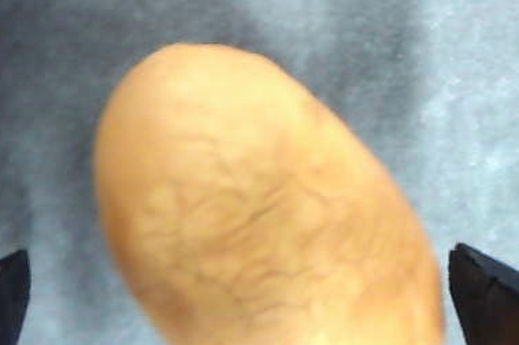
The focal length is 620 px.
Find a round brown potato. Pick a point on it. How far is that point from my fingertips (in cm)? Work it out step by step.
Where the fingertips would meet: pixel (241, 267), depth ≈ 13.3 cm
Round brown potato: pixel (266, 243), depth ≈ 10.9 cm
Ahead = object depth − fingertip depth = 10.9 − 13.3 = -2.4 cm
Right of the fingertips ≈ 0.4 cm
Down from the fingertips ≈ -0.9 cm
Straight-line distance = √(ahead² + right² + down²) = √((-2.4)² + 0.4² + (-0.9)²) = 2.6 cm
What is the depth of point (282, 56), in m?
0.169
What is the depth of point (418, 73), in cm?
18.5
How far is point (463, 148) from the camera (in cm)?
19.2
